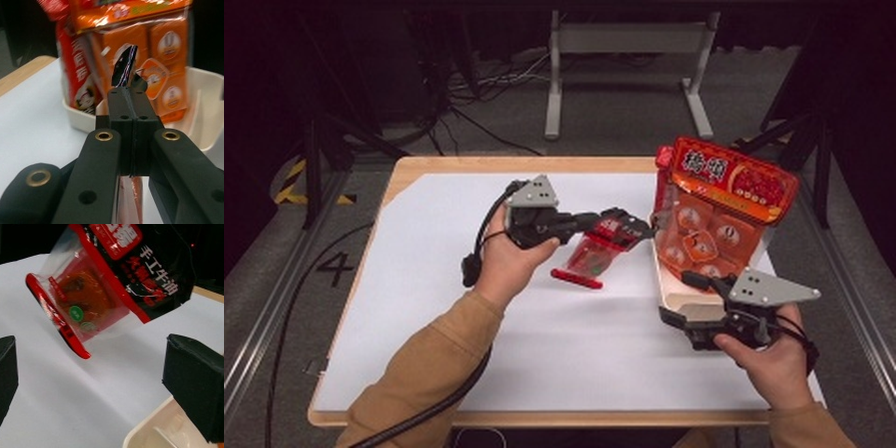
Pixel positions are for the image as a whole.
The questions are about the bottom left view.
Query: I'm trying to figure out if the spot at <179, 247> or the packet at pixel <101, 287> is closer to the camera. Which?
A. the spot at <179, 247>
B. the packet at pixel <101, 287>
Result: A.
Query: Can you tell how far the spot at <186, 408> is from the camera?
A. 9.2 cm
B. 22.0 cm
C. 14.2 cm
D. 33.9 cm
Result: A.
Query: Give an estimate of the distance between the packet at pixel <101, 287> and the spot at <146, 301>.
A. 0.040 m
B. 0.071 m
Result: A.
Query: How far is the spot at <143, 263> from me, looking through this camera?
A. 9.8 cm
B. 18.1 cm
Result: B.
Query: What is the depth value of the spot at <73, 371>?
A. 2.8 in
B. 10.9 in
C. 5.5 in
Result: B.
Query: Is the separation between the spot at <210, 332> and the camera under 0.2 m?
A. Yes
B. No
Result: B.
